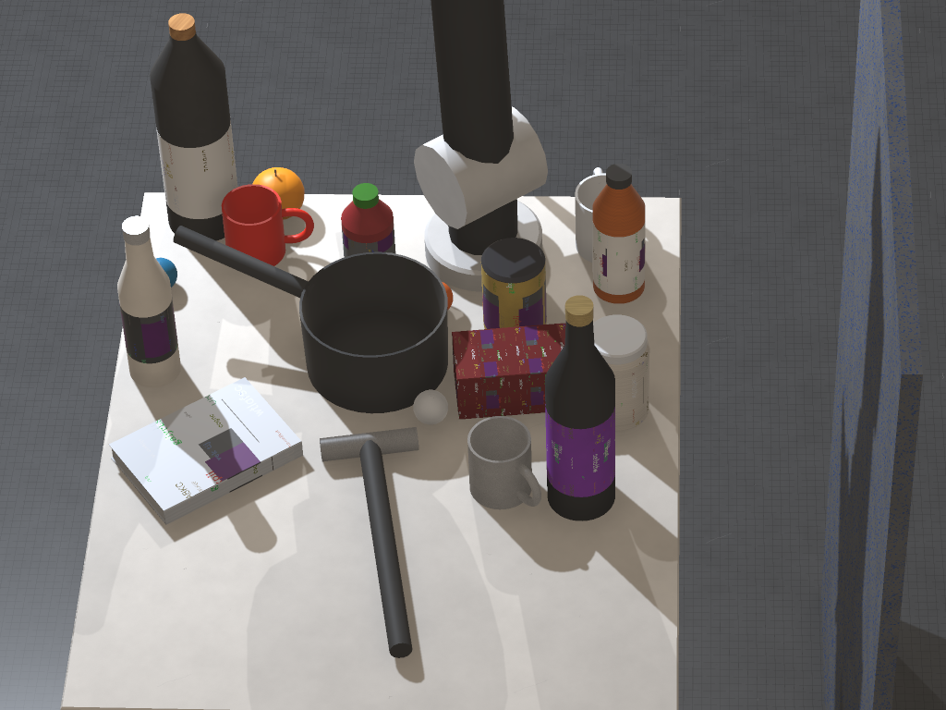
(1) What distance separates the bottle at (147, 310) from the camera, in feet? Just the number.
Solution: 12.8
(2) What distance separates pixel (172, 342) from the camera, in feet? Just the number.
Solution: 13.0
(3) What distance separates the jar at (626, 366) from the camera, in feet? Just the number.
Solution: 12.6
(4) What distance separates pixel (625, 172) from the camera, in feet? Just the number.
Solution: 13.0
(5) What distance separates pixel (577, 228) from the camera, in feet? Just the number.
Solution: 13.5
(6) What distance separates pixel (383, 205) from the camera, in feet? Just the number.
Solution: 13.3
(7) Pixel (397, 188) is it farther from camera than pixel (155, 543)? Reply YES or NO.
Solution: YES.
